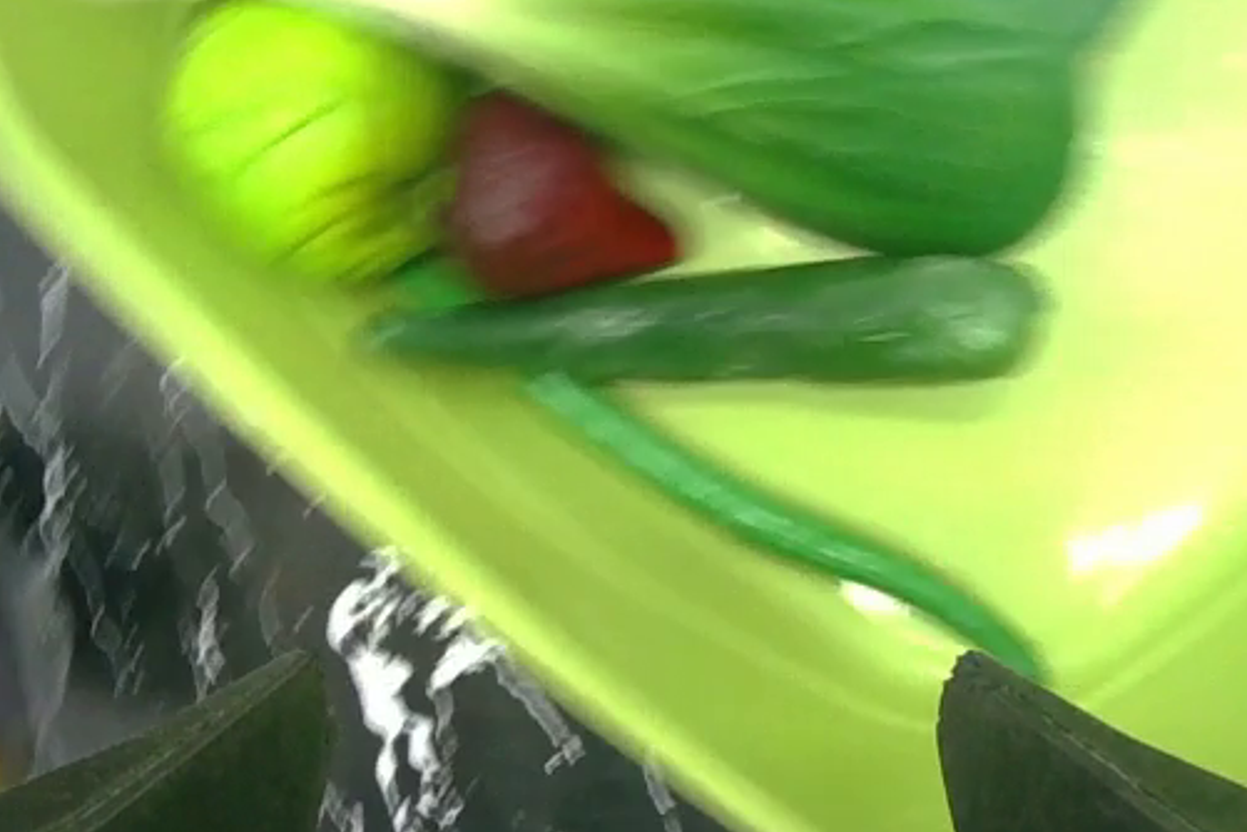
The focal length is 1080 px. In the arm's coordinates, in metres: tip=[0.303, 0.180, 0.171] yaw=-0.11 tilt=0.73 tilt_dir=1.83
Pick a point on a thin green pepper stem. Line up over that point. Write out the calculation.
Thin green pepper stem: pixel (780, 526)
Going straight down, the gripper lands at: (797, 502)
Gap right in the picture ≈ -0.003 m
Gap up in the picture ≈ -0.006 m
Picture right, in the arm's axes = (cos(yaw), sin(yaw)) = (cos(-0.11), sin(-0.11)) = (0.994, -0.110)
Picture up, in the arm's axes = (-sin(yaw), cos(yaw)) = (0.110, 0.994)
Move = gap right × picture right + gap up × picture up = -0.003 × (0.994, -0.110) + (-0.006) × (0.110, 0.994) = (-0.004, -0.006) m
New position = tip + move = (0.303, 0.180) + (-0.004, -0.006) = (0.299, 0.174) m
Distance to move = √((-0.004)² + (-0.006)²) = 0.007 m
Lined up before moving (within 0.02 m)? 0.007 < 0.02, so yes
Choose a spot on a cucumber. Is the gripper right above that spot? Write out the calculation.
Cucumber: pixel (874, 320)
Going straight down, the gripper lands at: (797, 502)
Gap right in the picture ≈ 0.020 m
Gap up in the picture ≈ 0.046 m
Picture right, in the arm's axes = (cos(yaw), sin(yaw)) = (cos(-0.11), sin(-0.11)) = (0.994, -0.110)
Picture up, in the arm's axes = (-sin(yaw), cos(yaw)) = (0.110, 0.994)
Move = gap right × picture right + gap up × picture up = 0.020 × (0.994, -0.110) + 0.046 × (0.110, 0.994) = (0.025, 0.044) m
New position = tip + move = (0.303, 0.180) + (0.025, 0.044) = (0.328, 0.224) m
Distance to move = √(0.025² + 0.044²) = 0.051 m
Lined up (within 0.02 m)? 0.051 ≥ 0.02, so no
